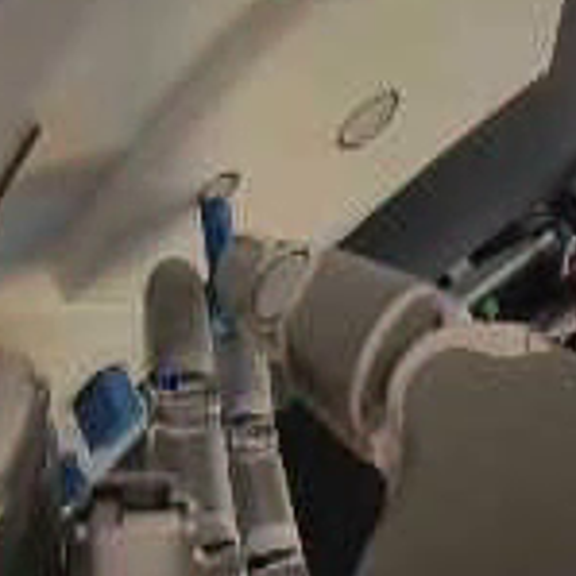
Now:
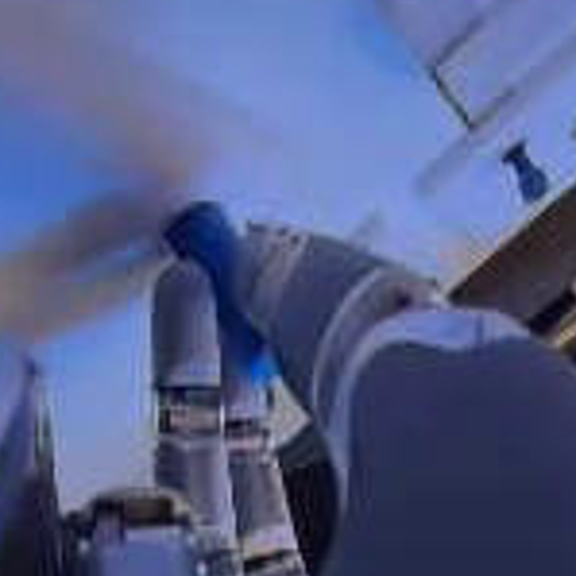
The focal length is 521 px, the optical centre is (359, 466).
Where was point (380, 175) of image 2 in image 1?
out of view
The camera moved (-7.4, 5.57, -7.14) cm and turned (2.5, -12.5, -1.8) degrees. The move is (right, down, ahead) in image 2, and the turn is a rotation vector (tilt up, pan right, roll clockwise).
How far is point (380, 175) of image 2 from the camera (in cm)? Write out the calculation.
In image 1: out of view, so can't triangulate
Depth by eye ~ 18.1 cm
